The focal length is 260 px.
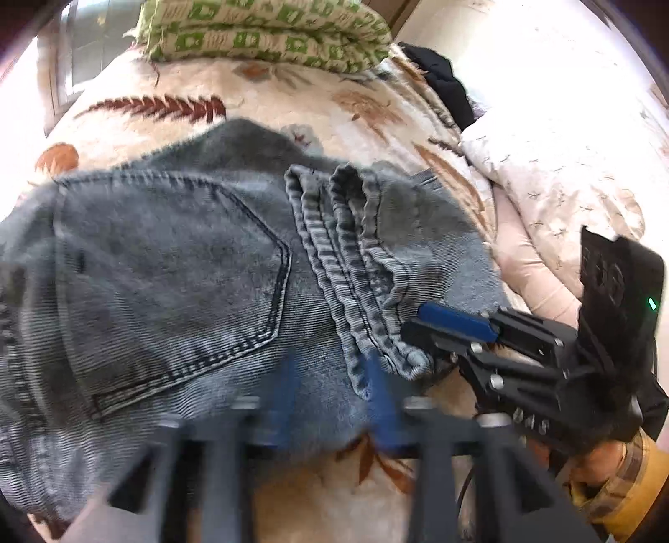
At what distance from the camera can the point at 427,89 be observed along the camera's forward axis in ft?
1.42

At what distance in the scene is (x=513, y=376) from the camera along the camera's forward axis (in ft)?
0.35

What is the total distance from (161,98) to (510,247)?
53.2 cm

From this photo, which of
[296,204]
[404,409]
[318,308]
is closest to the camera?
[404,409]

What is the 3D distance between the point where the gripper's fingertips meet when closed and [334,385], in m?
0.02

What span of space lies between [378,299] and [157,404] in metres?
0.14

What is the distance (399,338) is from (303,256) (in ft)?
0.27

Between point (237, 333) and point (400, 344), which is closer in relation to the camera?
point (237, 333)

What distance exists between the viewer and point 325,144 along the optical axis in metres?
0.25

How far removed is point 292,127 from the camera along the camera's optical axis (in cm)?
24.6

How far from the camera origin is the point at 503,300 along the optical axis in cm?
20.8

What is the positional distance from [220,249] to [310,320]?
6.6 cm

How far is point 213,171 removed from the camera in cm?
15.0

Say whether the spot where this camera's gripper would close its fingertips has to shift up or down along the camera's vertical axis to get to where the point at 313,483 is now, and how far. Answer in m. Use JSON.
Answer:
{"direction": "down", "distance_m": 0.081}

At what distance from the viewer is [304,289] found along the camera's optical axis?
0.496ft

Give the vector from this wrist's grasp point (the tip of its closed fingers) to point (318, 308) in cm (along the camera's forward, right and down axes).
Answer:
(2.1, -0.7, -2.0)

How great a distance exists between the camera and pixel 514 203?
33.6cm

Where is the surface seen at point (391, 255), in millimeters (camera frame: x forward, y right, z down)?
(184, 45, -21)

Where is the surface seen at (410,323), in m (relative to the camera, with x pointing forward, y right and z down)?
(0.155, 0.051, 0.025)

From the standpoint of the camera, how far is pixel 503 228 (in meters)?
0.35

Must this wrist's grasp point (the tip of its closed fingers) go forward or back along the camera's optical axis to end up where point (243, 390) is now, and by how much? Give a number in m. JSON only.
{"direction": "back", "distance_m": 0.022}

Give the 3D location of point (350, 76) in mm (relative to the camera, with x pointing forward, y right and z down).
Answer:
(404, 42, -436)

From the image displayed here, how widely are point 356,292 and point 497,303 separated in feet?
0.49

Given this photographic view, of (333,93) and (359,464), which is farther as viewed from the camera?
(333,93)

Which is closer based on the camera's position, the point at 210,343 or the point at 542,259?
the point at 210,343

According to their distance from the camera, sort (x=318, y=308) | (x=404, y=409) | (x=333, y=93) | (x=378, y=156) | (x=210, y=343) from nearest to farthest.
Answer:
(x=404, y=409)
(x=210, y=343)
(x=318, y=308)
(x=378, y=156)
(x=333, y=93)

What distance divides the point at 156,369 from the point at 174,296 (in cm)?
3.9
